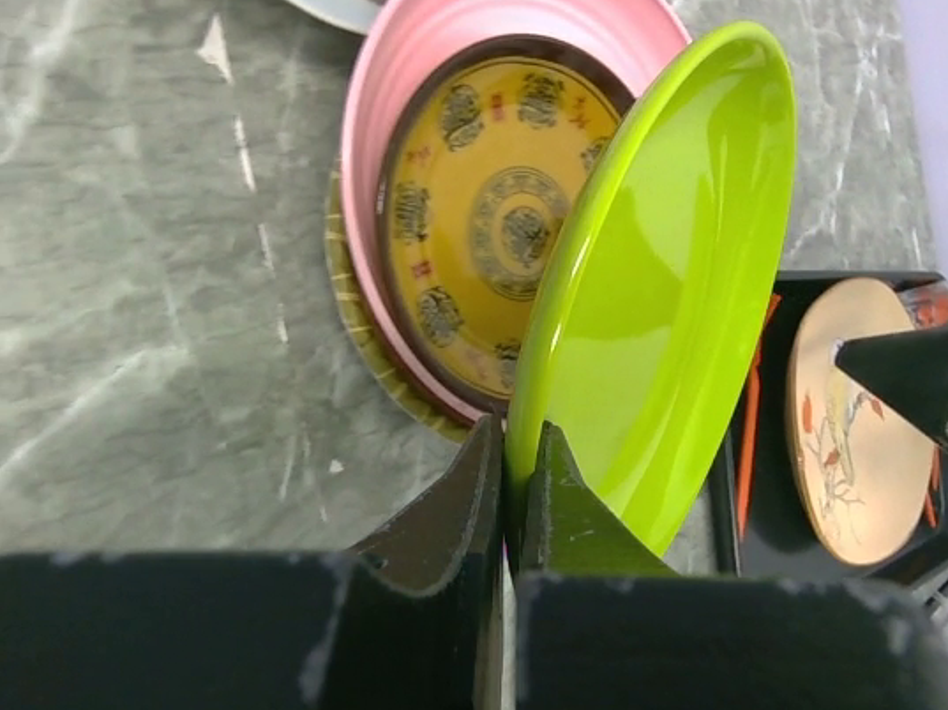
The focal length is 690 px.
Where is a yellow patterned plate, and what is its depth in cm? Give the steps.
Pixel: (505, 131)
Endpoints: (415, 354), (544, 41)
Span in the image = sqrt((544 - 415)^2 + (354 - 41)^2) = 339 px
True span: about 13.4 cm
Depth = focal length * true span / span in the image = 690 * 13.4 / 339 = 27.3 cm
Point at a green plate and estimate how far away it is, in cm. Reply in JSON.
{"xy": [657, 281], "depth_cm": 20.0}
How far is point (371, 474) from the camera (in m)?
0.279
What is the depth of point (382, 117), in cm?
23.4
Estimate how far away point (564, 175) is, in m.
0.299
